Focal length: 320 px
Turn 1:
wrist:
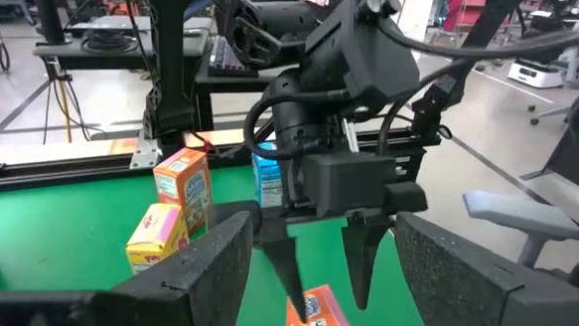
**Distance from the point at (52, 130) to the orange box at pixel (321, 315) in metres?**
2.964 metres.

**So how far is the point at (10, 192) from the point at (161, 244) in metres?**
0.457 metres.

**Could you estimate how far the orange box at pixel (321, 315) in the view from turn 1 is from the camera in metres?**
0.268 metres.

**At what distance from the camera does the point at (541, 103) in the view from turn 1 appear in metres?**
3.491 metres.

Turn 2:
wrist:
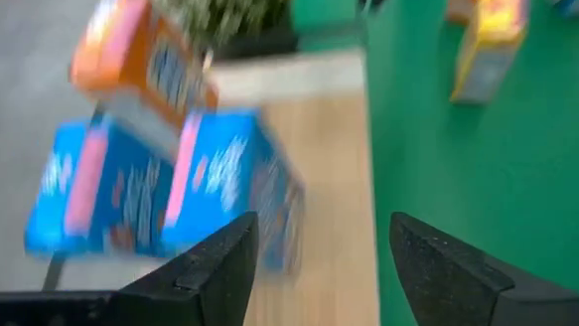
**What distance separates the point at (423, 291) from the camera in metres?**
0.082 metres.

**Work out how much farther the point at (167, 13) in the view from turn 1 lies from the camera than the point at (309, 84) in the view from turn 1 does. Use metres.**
0.212 metres.

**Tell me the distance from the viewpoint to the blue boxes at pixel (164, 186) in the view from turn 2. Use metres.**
0.221 metres.

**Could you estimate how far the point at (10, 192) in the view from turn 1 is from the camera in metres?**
0.593 metres.

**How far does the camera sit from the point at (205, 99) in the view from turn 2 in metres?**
0.303 metres.

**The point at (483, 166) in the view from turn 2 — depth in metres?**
0.387 metres.

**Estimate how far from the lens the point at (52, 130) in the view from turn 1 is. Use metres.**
2.528 metres.

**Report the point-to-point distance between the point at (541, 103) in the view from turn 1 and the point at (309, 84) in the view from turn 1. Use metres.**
4.312 metres.

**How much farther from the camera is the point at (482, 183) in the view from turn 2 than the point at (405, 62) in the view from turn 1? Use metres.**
0.161 metres.

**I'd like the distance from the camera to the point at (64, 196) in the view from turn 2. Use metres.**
0.159 metres.

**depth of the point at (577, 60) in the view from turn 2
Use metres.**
0.417 metres.

